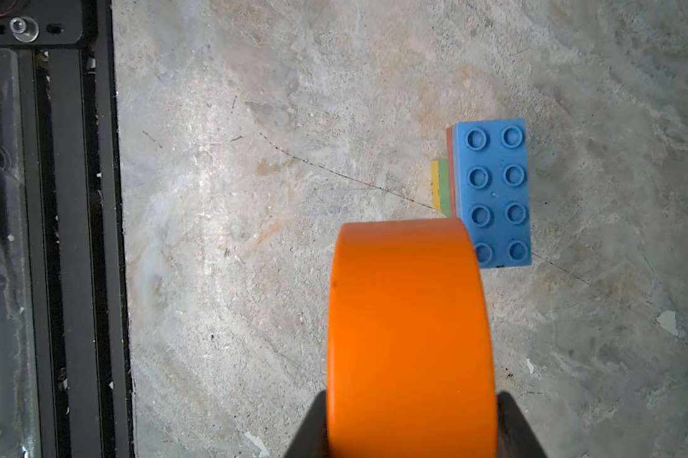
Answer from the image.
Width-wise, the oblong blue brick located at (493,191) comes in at 35 millimeters.
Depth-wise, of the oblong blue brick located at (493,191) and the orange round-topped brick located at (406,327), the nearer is the orange round-topped brick.
